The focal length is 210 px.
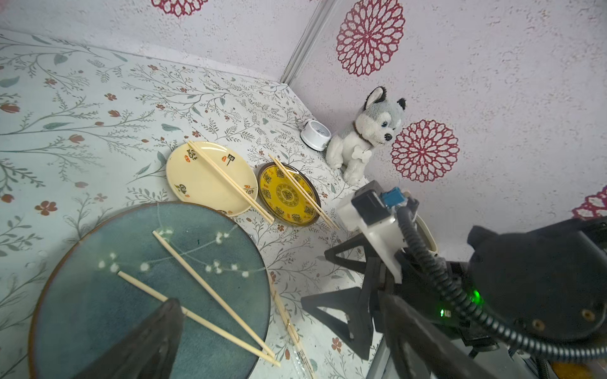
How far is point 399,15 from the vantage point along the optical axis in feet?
1.928

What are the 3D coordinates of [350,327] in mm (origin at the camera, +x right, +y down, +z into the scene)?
(59, 126, 205)

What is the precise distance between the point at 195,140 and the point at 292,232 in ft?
0.790

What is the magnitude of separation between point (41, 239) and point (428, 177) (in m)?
0.785

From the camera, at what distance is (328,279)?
367mm

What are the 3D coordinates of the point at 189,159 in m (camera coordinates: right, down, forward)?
(-0.165, -0.043, 0.353)

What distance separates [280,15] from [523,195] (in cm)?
78.3

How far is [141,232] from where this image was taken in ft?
0.802

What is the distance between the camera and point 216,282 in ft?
0.863

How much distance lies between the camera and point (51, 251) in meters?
0.210

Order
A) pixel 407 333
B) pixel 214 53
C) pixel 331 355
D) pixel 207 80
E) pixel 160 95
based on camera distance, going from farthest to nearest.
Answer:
pixel 214 53 > pixel 207 80 > pixel 160 95 > pixel 331 355 > pixel 407 333

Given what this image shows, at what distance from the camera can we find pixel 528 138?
0.484 metres

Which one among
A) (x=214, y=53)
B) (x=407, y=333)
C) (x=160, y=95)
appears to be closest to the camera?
(x=407, y=333)

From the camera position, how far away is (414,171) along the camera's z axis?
64.9 cm

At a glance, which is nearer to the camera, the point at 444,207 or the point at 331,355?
the point at 331,355

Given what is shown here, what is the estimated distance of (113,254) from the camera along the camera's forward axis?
221mm

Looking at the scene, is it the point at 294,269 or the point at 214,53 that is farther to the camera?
the point at 214,53

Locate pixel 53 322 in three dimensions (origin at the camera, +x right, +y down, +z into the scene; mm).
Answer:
(-188, 102, 169)

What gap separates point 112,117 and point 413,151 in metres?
0.720

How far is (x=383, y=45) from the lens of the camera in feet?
2.064

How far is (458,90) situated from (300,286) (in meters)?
0.601

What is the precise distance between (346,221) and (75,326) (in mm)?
252
